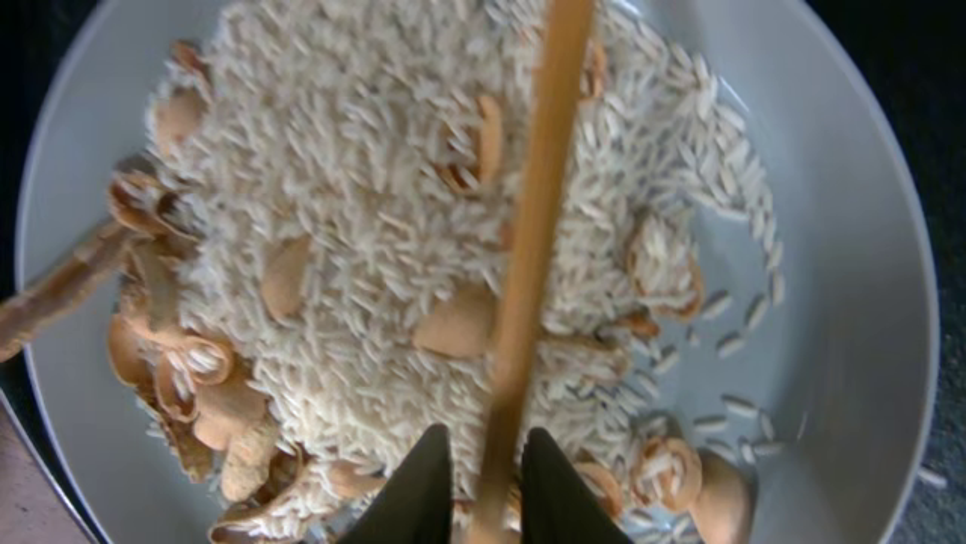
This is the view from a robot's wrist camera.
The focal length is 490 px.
Input: Looking at the image, how far left or right of the fingertips is the white bowl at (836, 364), in mm? No need to be exact.
Output: right: 68 mm
Input: What's the lateral misalignment of the chopstick at (565, 29) relative to the jaws, in mm? No need to be exact.
Output: right: 16 mm
Input: Moving forward 18 mm along where it's aimed, does the hand stay short of the chopstick at (565, 29)? Yes or no?
Output: yes
Input: Along the gripper's pointing direction, how far is the fingertip plane from the white bowl, in mm? No need to be exact.
Output: 5 mm
Input: Estimate the vertical offset, in the gripper's own frame, from the end-effector axis to the white bowl. [mm] No need to be exact.
Output: up: 16 mm
